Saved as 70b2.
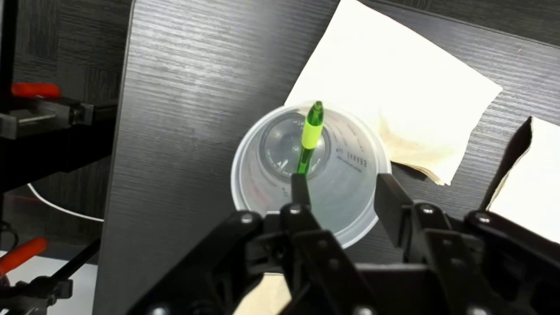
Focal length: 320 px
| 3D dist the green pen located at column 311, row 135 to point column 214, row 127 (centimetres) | 12.2 |
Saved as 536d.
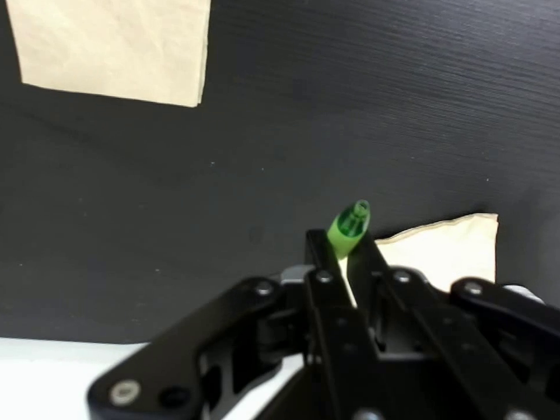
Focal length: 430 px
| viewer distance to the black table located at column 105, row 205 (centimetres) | 31.3 |
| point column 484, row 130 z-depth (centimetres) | 31.8 |
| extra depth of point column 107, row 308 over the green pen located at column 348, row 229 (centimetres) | 22.9 |
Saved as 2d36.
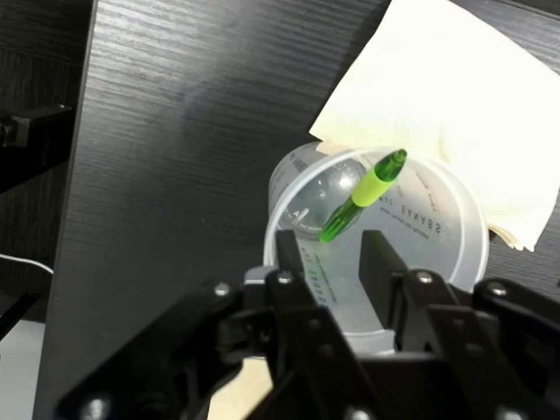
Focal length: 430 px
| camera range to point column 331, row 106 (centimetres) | 26.5 |
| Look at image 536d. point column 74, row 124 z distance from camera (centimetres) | 27.1 |
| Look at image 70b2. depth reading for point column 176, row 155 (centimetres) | 28.7 |
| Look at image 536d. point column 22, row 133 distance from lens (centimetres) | 27.0 |
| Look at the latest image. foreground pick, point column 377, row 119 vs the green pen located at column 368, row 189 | green pen located at column 368, row 189 |
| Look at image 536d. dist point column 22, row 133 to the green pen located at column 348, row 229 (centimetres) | 23.0 |
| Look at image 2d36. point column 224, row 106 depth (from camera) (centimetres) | 25.9 |
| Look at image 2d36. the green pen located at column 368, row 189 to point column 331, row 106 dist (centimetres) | 10.0 |
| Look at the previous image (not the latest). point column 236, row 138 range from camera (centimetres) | 29.3 |
